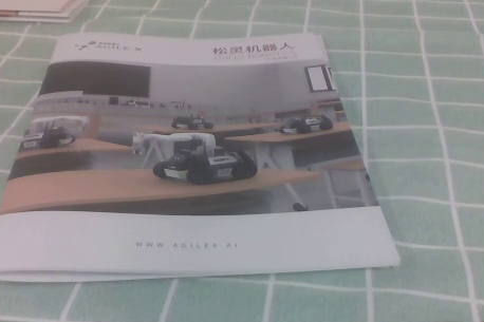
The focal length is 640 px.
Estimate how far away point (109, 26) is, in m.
0.543
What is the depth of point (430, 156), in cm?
38.3
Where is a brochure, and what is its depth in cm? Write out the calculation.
Pixel: (178, 157)
Endpoints: (16, 158), (359, 150)
Size in the image = √((359 - 16)² + (158 - 150)²) = 343 px
Real size ≈ 20.5 cm
Distance = focal length × real size / size in the image = 640 × 20.5 / 343 = 38.3 cm
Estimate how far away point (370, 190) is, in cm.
35.7
